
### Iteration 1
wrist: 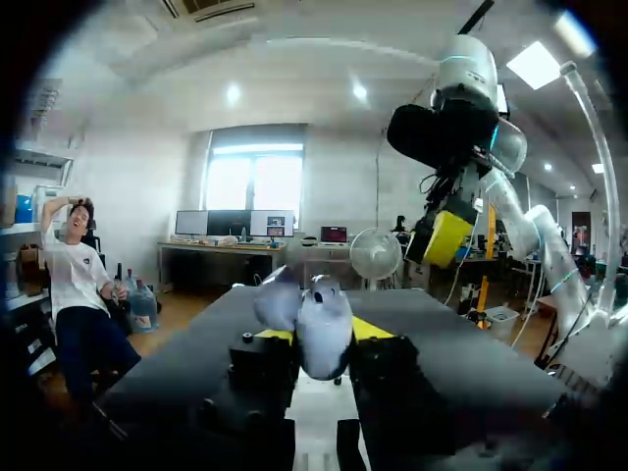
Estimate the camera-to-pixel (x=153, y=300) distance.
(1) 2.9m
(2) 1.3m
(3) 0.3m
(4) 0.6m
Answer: 2
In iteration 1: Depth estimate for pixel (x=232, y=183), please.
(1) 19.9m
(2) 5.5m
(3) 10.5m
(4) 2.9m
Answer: 4
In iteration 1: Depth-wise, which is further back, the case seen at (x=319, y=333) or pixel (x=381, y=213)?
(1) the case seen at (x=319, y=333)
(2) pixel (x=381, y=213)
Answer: 2

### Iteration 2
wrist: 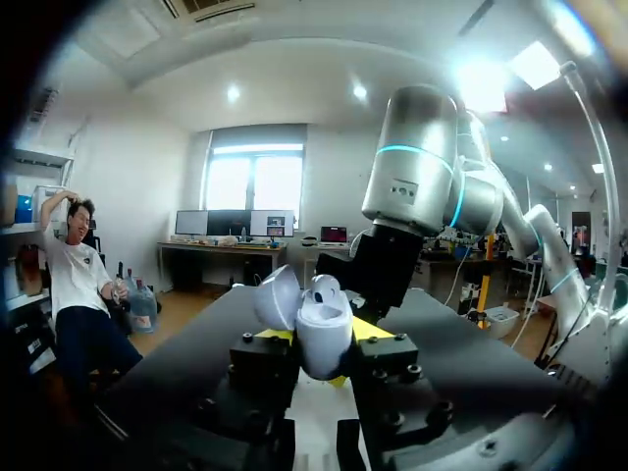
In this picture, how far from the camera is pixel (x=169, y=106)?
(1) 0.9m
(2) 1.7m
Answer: 2
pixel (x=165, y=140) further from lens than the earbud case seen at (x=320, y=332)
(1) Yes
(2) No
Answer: 1
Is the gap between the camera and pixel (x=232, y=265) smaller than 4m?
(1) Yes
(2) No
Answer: 1
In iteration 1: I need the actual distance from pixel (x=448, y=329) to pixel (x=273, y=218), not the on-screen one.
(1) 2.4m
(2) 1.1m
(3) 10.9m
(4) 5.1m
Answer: 1
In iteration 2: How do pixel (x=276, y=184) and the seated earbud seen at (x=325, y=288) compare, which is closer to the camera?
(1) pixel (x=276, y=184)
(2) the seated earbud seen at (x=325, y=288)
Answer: 2
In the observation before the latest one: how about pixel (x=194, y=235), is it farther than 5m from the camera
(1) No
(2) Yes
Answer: 1
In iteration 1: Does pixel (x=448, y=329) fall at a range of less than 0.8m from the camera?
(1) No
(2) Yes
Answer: 2
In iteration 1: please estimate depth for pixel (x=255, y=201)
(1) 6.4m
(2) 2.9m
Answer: 2
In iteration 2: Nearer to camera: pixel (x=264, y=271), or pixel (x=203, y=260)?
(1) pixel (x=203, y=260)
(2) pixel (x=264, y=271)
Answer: 2
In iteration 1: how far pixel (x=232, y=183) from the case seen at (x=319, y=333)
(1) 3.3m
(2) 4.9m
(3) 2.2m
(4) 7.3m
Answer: 1
